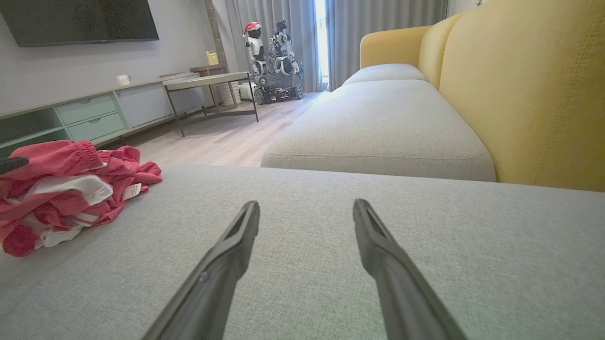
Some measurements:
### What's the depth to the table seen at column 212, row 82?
Somewhere near 2.035 metres.

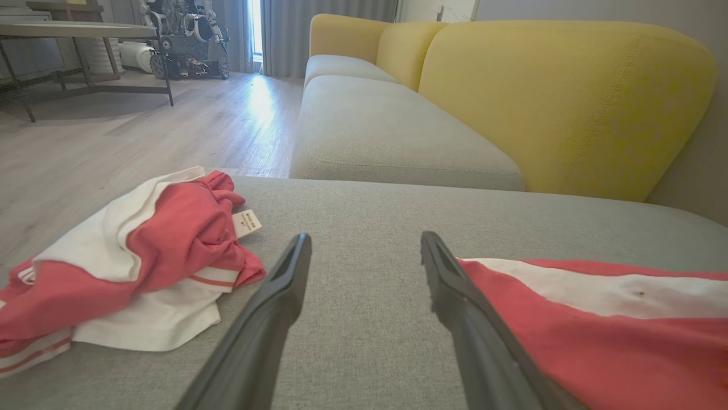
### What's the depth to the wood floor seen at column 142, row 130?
Somewhere near 1.446 metres.

